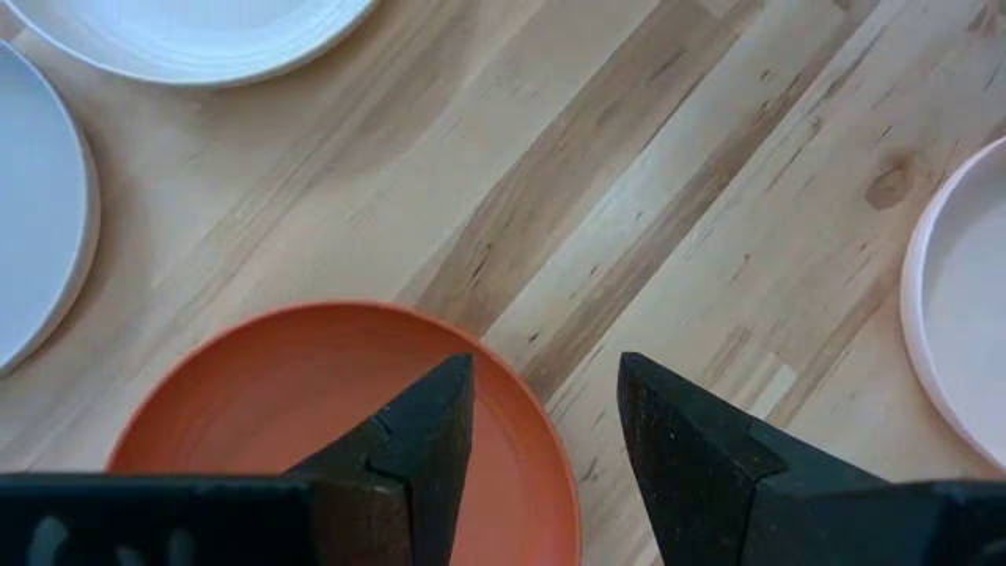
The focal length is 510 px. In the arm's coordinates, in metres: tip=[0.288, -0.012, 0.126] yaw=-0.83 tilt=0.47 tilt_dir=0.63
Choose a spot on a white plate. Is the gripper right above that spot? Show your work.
White plate: at (51, 209)
Where the gripper would land: (511, 360)
Offset right in the image ≈ -0.218 m
Offset up in the image ≈ 0.070 m
Image right, in the arm's axes = (cos(yaw), sin(yaw)) = (cos(-0.83), sin(-0.83)) = (0.675, -0.738)
Image up, in the arm's axes = (-sin(yaw), cos(yaw)) = (0.738, 0.675)
Move = offset right × image right + offset up × image up = -0.218 × (0.675, -0.738) + 0.070 × (0.738, 0.675) = (-0.095, 0.208) m
Target = tip + move = (0.288, -0.012) + (-0.095, 0.208) = (0.193, 0.196) m
Length of the move = √((-0.095)² + 0.208²) = 0.229 m
Lined up (within 0.02 m)? 0.229 ≥ 0.02, so no
